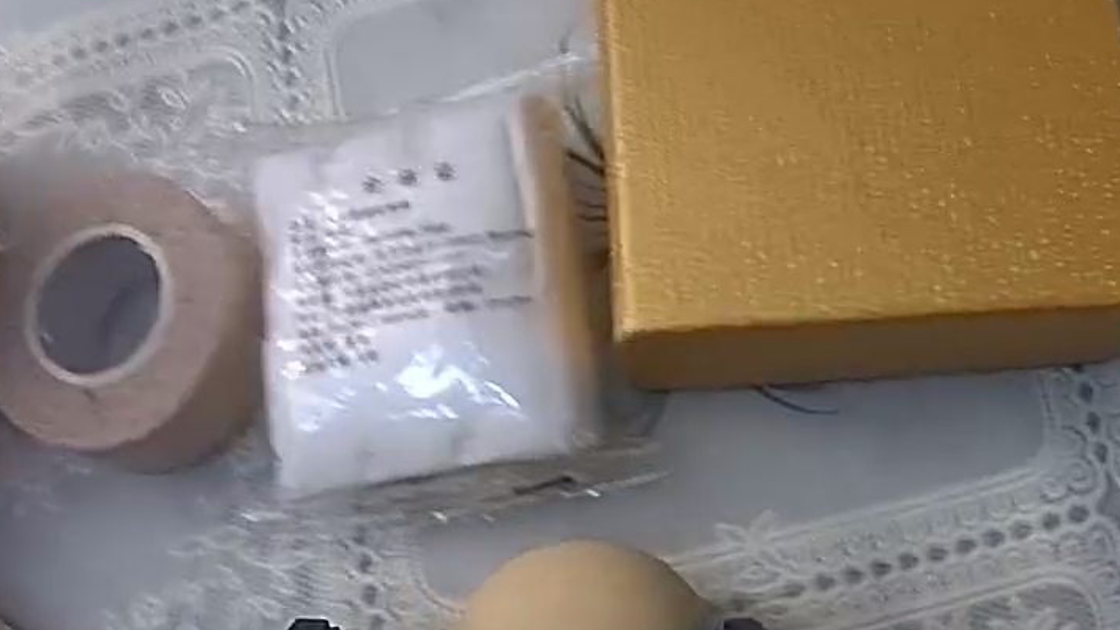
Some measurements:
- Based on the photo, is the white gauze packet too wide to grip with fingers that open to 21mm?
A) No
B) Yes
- B
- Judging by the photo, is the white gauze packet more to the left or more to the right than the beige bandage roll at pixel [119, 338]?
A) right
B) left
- A
